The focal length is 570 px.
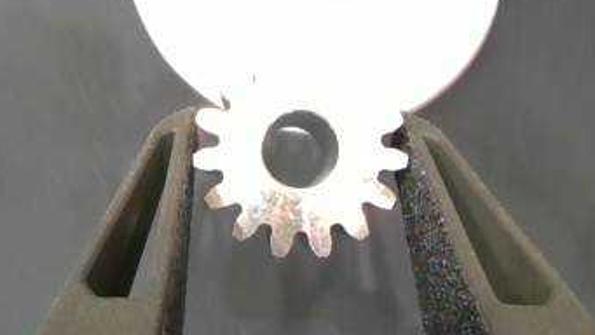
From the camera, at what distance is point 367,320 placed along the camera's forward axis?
0.655 ft

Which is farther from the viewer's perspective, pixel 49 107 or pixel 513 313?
pixel 49 107

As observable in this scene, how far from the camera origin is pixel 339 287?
0.200 meters

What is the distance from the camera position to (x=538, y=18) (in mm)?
226

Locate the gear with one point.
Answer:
(299, 175)

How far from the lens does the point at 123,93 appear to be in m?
0.199

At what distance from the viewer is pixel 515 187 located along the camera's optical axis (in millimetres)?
216

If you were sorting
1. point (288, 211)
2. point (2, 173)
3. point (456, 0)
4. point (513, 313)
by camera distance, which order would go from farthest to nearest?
point (456, 0) > point (2, 173) > point (288, 211) > point (513, 313)

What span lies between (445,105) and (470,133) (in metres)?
0.014

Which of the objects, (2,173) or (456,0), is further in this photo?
(456,0)

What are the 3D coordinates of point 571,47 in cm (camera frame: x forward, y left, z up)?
(22.6, -10.5, 4.6)

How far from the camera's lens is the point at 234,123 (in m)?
0.107

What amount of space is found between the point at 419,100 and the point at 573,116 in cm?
6.2

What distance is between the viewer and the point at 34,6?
0.654 ft

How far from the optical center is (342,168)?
0.352 feet

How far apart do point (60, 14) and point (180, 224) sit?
0.146m

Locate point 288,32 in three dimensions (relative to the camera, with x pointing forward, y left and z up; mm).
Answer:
(205, 4, 49)

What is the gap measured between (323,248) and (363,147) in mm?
21

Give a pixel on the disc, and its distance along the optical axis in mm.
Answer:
(316, 18), 208 mm
